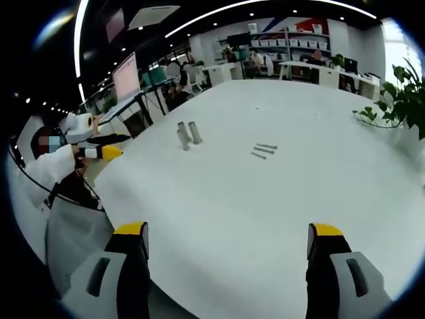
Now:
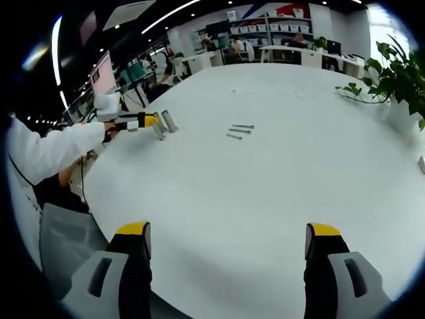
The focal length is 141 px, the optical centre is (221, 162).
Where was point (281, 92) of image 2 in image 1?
[301, 114]
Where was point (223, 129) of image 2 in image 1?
[247, 147]
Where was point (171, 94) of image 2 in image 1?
[194, 105]
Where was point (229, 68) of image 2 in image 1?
[250, 83]
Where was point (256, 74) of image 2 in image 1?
[277, 92]
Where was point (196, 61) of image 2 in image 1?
[216, 71]
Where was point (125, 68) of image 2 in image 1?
[147, 71]
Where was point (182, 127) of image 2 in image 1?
[207, 140]
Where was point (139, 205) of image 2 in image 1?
[160, 210]
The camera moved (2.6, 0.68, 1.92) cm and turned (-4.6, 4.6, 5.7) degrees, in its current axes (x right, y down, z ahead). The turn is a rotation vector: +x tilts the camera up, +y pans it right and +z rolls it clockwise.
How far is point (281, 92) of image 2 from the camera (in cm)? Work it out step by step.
Match in image 1: (301, 114)
Lens distortion: too large to triangulate
Depth by eye ~ 39.9 cm
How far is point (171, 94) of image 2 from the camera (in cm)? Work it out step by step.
Match in image 1: (194, 105)
Lens distortion: too large to triangulate
Depth by eye ~ 64.8 cm
